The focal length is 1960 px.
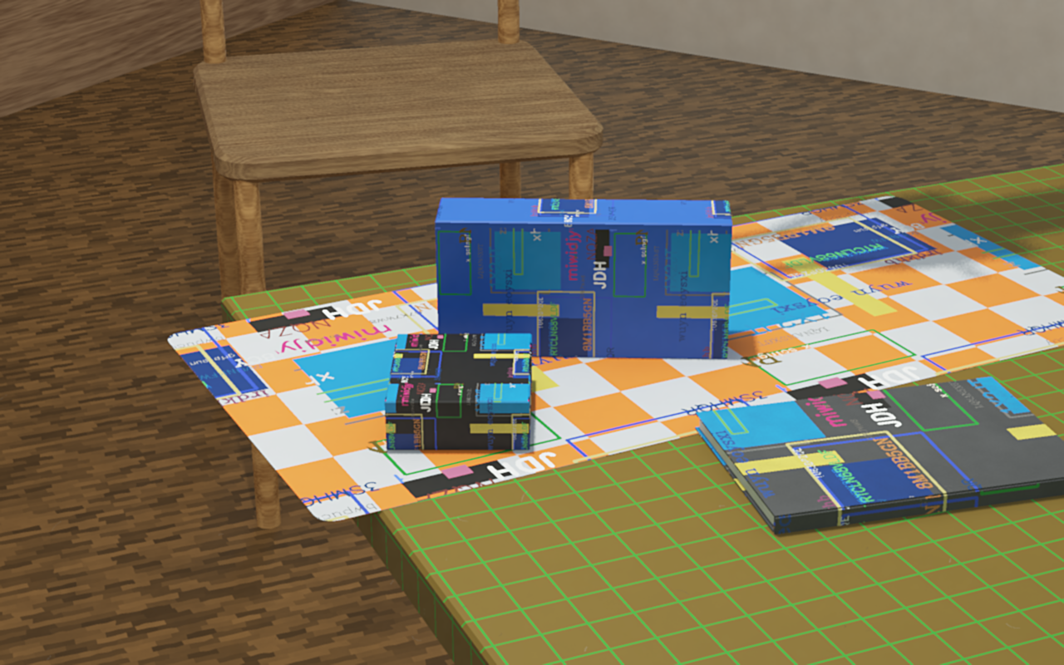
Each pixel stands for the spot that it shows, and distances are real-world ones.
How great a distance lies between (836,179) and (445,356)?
8.019ft

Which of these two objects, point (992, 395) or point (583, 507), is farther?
point (992, 395)

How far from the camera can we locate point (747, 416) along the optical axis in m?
1.05

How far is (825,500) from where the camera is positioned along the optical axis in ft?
3.17

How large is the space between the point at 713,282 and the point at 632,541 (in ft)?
0.74

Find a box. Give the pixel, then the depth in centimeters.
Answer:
(588, 274), 112.8 centimeters

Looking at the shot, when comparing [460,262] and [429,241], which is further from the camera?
[429,241]

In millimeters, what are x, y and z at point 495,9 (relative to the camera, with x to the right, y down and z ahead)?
(-83, -728, 4417)

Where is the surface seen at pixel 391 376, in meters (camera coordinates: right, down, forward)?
(-0.076, 0.024, 1.057)

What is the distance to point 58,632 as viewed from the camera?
6.906 ft

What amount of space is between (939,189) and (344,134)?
3.079 feet

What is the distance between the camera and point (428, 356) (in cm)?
108.2

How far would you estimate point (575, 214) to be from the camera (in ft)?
3.70

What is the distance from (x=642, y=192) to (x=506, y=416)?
2.38 meters

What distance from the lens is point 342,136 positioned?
219.1 centimetres

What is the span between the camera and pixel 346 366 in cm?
113.9

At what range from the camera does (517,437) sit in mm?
1037

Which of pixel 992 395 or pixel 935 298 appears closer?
pixel 992 395
